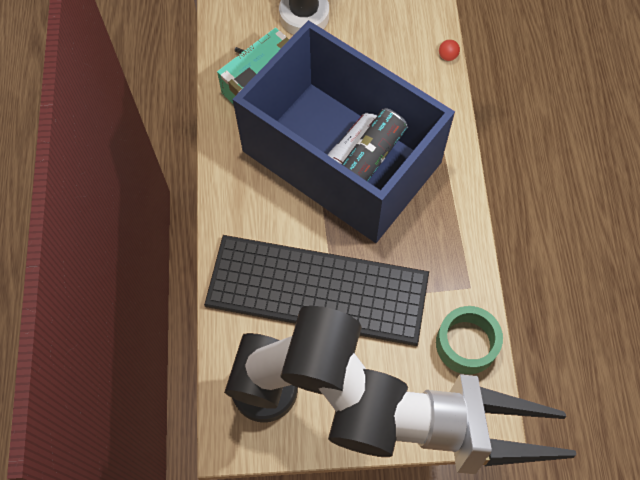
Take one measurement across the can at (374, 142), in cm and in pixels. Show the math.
Actual span ≈ 5.1 cm
Edges: (363, 134), (388, 152)
Span in the image = √((388 − 363)² + (152 − 134)²) = 31 px
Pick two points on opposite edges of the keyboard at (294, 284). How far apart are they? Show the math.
Actual span ≈ 35.6 cm
Edges: (213, 270), (423, 308)
Span in the image = √((423 − 213)² + (308 − 270)²) = 213 px
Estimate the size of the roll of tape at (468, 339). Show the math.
Actual span ≈ 10.7 cm
Edges: (450, 367), (487, 311)
Span in the image = √((487 − 450)² + (367 − 311)²) = 67 px
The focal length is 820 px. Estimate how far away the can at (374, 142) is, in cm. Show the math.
Depth = focal length × actual span / span in the image = 820 × 5.1 / 31 = 134.9 cm
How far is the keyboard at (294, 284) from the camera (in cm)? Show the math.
Depth = focal length × actual span / span in the image = 820 × 35.6 / 213 = 137.1 cm
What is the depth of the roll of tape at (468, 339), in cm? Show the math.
Depth = focal length × actual span / span in the image = 820 × 10.7 / 67 = 131.0 cm
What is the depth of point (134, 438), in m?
1.749
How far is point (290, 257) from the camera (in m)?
1.377
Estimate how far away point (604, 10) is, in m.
2.658
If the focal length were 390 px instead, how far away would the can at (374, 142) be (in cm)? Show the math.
Depth = focal length × actual span / span in the image = 390 × 5.1 / 31 = 64.2 cm
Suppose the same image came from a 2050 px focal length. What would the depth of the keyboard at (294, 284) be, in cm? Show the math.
Depth = focal length × actual span / span in the image = 2050 × 35.6 / 213 = 342.6 cm
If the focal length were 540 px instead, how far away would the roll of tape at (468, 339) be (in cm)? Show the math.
Depth = focal length × actual span / span in the image = 540 × 10.7 / 67 = 86.2 cm
